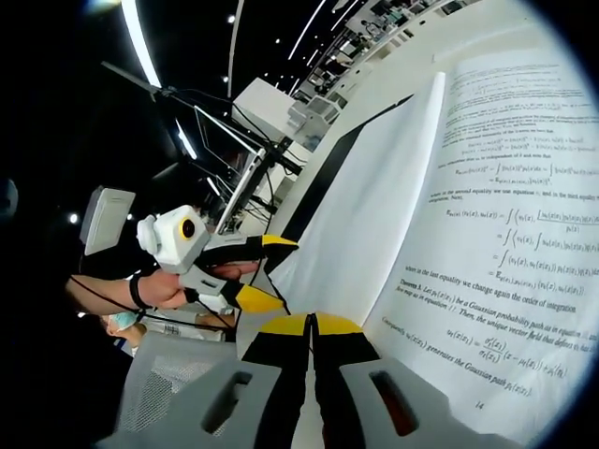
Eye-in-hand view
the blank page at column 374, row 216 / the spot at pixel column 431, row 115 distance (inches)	4.4
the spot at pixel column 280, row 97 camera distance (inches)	153.2
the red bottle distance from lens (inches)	Red bottle not found.
